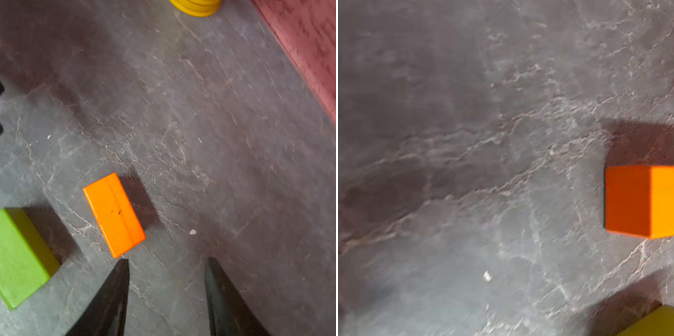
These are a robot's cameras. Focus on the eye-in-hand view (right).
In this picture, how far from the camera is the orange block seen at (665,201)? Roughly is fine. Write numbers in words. One hundred forty-eight millimetres
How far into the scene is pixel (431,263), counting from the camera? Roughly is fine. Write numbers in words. One hundred thirty-four millimetres
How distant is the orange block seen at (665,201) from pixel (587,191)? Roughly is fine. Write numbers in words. Thirty-six millimetres
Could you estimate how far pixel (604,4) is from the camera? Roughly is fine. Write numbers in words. One hundred seventy-two millimetres
